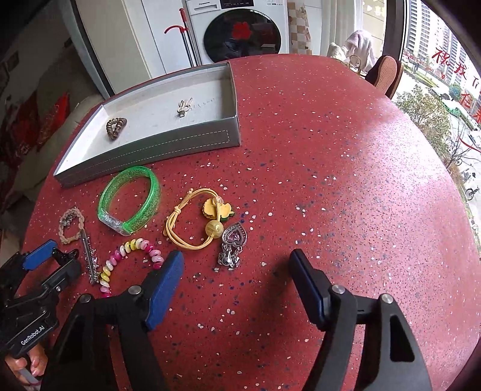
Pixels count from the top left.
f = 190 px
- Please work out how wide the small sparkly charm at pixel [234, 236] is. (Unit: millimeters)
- About 14 mm.
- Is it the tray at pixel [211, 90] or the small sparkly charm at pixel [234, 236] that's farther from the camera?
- The tray is further.
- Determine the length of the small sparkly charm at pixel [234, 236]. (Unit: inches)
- I make the small sparkly charm at pixel [234, 236] about 1.3 in.
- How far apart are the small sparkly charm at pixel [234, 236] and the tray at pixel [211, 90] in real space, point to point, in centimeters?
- It's about 25.3 cm.
